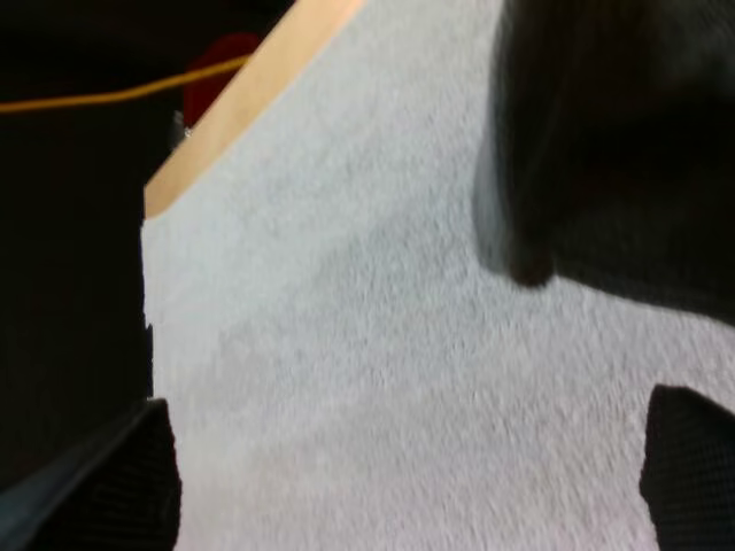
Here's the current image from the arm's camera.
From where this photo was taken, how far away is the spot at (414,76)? I'd say 40.7 centimetres.
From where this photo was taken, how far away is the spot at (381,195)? I'd say 42.4 centimetres.
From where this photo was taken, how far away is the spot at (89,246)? I'd say 117.7 centimetres.
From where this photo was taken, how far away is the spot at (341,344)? I'd say 44.8 centimetres.
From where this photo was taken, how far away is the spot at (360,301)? I'd say 43.5 centimetres.
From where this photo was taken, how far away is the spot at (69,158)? I'd say 117.7 centimetres.
